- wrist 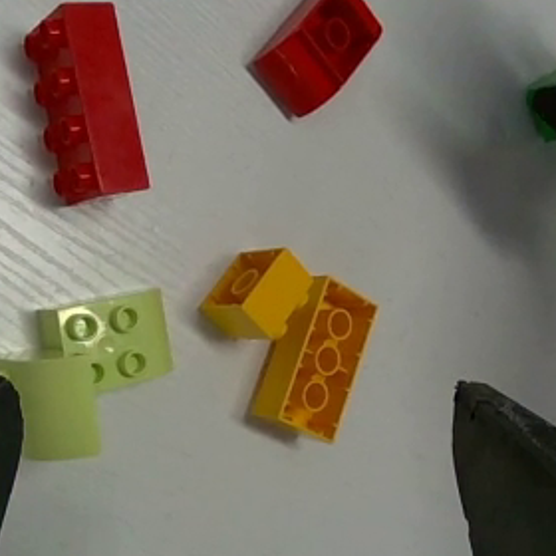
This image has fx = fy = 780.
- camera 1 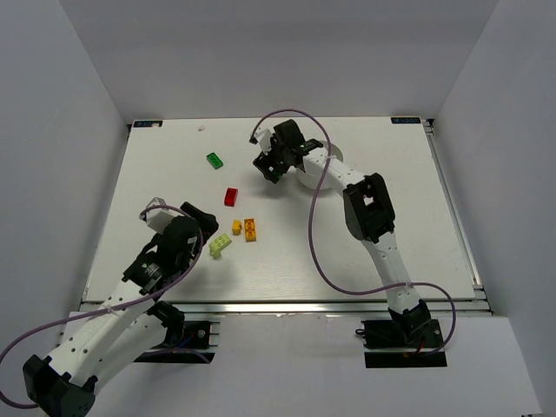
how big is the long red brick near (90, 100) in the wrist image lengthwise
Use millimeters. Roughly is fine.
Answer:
63 millimetres
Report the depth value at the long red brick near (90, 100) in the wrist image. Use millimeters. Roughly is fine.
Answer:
256 millimetres
